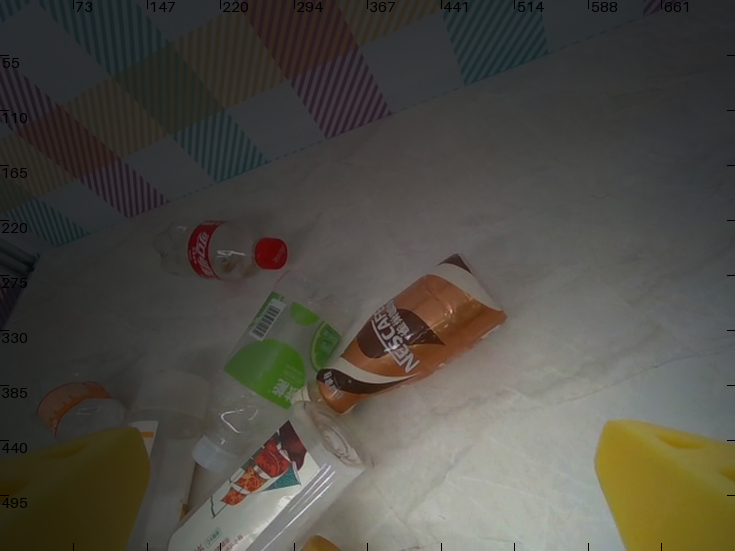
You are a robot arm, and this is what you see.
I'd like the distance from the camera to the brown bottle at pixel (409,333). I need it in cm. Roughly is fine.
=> About 29 cm.
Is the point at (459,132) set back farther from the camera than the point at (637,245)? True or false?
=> True.
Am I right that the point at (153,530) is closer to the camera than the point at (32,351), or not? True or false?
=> True.
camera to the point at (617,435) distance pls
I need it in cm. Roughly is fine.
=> About 9 cm.
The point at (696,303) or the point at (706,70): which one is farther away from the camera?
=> The point at (706,70).
